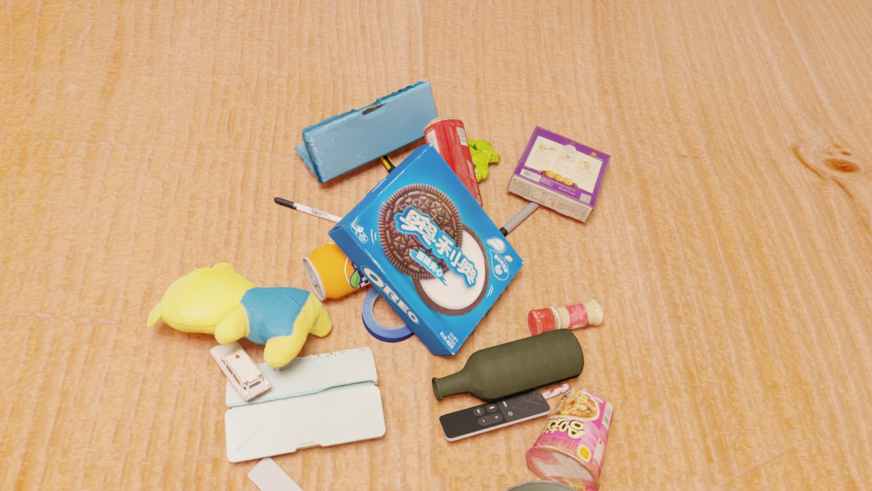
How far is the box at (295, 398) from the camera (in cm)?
81.0
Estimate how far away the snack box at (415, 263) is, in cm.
88.6
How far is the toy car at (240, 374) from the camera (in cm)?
81.1
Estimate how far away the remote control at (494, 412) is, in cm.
83.6
